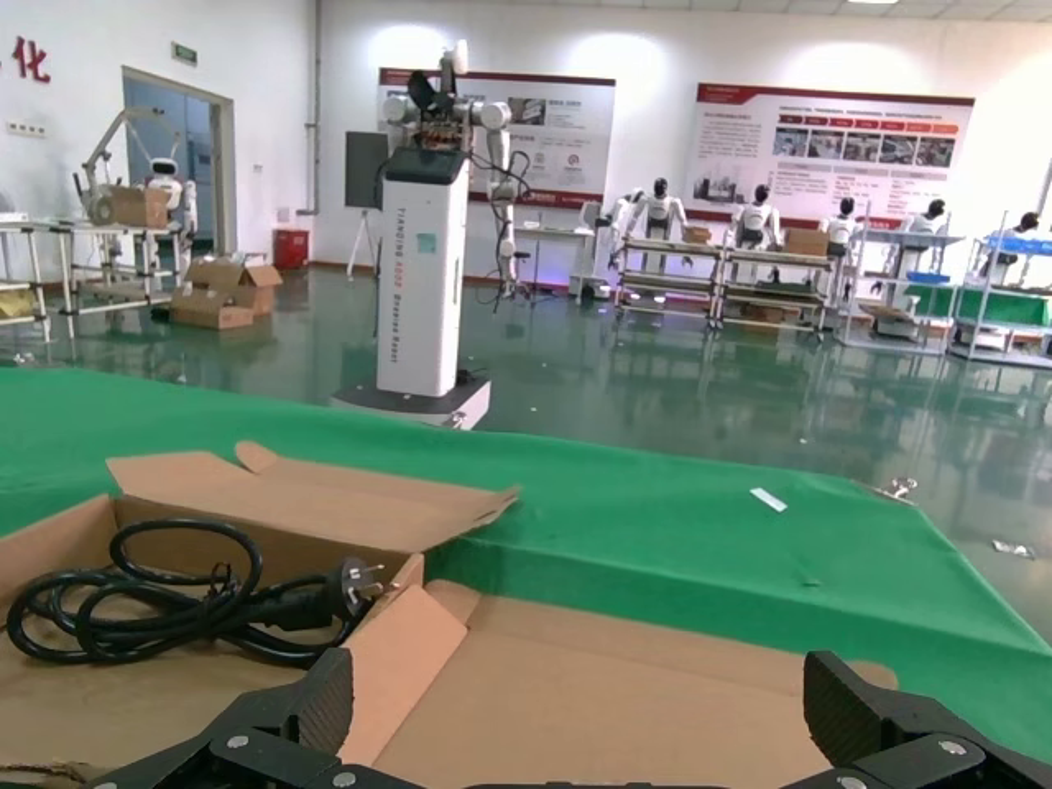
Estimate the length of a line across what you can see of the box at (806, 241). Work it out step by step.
Real size ≈ 36.2 cm
Endpoints: (786, 239), (828, 245)
Apparent size = √((828 - 786)² + (245 - 239)²) = 42 px
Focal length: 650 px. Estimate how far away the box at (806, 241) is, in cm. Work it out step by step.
Depth = focal length × real size / apparent size = 650 × 36.2 / 42 = 560.2 cm
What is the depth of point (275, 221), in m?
6.677
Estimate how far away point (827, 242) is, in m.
5.643
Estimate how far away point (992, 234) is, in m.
5.320
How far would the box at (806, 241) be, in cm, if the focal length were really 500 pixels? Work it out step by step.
Depth = focal length × real size / apparent size = 500 × 36.2 / 42 = 431.0 cm
